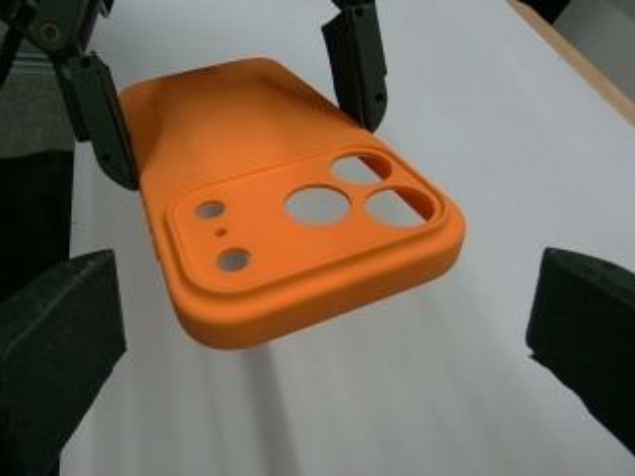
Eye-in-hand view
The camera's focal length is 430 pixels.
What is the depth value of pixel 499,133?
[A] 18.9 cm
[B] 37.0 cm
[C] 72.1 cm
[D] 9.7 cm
[B]
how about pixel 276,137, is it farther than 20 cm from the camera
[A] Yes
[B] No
[B]
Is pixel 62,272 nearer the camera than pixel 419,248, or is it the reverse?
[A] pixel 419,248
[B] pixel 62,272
[B]
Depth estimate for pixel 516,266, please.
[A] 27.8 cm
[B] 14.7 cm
[A]
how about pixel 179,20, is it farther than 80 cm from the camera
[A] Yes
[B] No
[B]
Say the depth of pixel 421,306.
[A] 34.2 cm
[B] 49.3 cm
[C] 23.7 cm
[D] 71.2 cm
[C]
